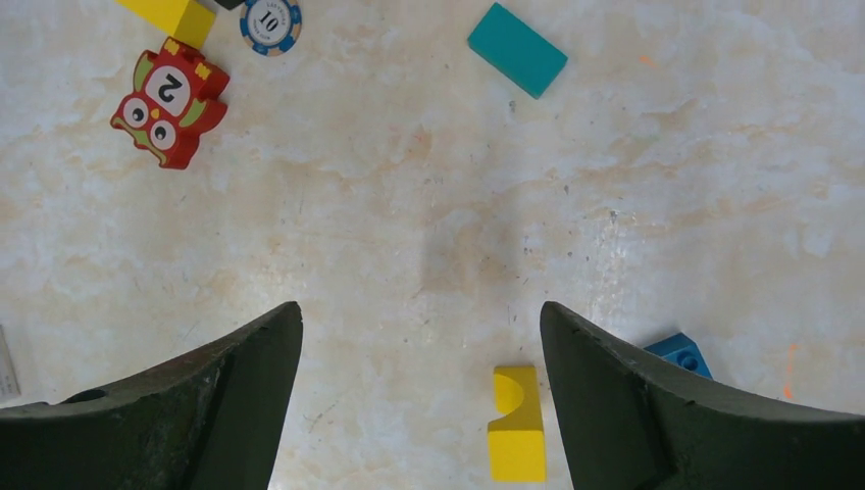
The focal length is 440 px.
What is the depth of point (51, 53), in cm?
29.7
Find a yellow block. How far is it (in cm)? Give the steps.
Position in the image: (516, 424)
Edge pixels: (488, 425), (542, 423)
Size in the image = sqrt((542 - 488)^2 + (425 - 423)^2) = 54 px
Actual size: about 2.4 cm
Distance from the camera = focal length * actual size / size in the image = 440 * 2.4 / 54 = 19.6 cm
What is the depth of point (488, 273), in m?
0.264
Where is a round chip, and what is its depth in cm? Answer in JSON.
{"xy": [270, 20], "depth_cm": 26.6}
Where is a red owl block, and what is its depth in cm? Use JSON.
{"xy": [168, 102], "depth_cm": 26.7}
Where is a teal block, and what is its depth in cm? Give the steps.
Position in the image: (517, 48)
Edge pixels: (500, 72), (532, 30)
Size in the image = sqrt((532 - 500)^2 + (72 - 30)^2) = 53 px
Actual size: about 2.7 cm
Distance from the camera = focal length * actual size / size in the image = 440 * 2.7 / 53 = 22.4 cm
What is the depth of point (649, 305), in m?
0.250
